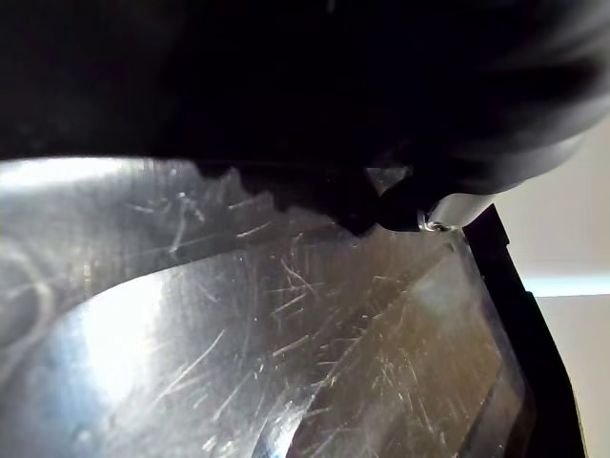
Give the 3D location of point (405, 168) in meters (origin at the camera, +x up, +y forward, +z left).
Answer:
(0.027, 0.113, -0.036)

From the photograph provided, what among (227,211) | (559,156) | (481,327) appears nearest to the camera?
(559,156)

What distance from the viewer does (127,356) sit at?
66mm

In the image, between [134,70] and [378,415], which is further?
[378,415]

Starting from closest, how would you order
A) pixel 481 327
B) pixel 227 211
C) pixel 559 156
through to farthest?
pixel 559 156
pixel 227 211
pixel 481 327

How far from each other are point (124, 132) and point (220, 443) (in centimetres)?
8.1

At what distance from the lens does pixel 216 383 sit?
3.00 inches

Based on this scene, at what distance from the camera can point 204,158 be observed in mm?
83

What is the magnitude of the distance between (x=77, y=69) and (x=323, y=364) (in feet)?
0.323

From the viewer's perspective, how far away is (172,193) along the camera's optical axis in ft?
0.254

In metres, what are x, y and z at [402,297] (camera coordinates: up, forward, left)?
(-0.028, 0.133, -0.042)

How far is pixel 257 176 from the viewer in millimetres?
93

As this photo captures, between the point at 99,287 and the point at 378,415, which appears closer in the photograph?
the point at 99,287

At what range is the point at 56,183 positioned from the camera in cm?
6.2

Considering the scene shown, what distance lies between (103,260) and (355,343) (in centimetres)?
8.2

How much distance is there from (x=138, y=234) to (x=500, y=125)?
83 mm

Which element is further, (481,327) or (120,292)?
(481,327)

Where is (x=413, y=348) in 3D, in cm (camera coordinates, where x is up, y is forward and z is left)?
(-5.0, 13.0, -4.5)

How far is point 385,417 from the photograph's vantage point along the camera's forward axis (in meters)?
0.108

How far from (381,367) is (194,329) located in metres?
0.074

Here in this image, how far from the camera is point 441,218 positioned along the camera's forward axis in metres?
0.096

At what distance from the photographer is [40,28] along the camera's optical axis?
5.2 centimetres

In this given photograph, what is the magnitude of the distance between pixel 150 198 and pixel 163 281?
0.021 meters
